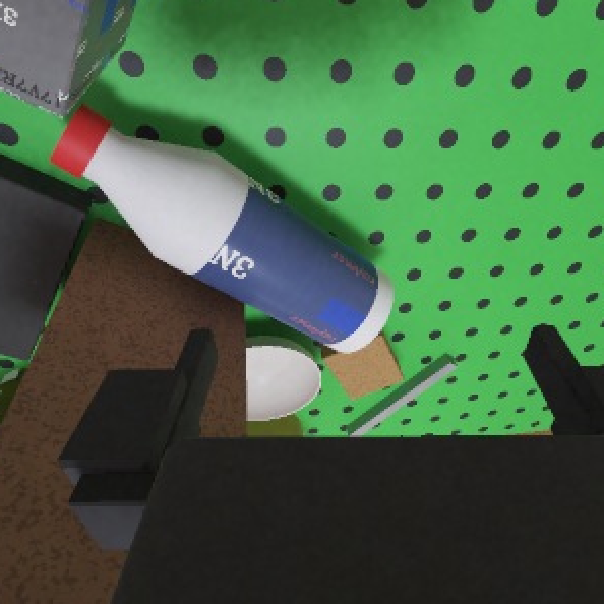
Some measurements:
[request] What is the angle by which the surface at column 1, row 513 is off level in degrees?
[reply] 90 deg
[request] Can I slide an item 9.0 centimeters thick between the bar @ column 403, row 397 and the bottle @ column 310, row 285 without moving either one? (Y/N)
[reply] Y
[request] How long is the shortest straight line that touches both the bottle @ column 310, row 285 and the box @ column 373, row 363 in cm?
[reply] 3.1 centimeters
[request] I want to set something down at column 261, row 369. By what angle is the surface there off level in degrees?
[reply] 2 deg
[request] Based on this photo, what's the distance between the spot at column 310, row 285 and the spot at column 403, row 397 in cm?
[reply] 21.4 centimeters
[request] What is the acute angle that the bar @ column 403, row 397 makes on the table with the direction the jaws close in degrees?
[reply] 47 deg
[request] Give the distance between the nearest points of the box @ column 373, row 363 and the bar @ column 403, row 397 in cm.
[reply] 3.0 centimeters
